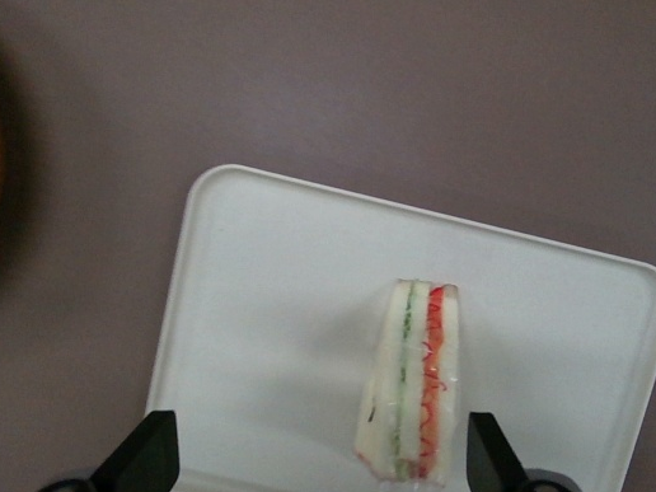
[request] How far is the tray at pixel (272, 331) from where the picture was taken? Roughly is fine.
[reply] around 38 cm
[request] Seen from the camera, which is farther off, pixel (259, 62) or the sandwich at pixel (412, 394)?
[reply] pixel (259, 62)
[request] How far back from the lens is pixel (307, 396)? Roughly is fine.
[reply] around 38 cm
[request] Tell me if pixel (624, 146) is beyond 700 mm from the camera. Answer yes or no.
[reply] no
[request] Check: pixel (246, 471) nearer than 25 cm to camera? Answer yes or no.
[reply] no
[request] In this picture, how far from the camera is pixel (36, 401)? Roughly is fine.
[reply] around 41 cm
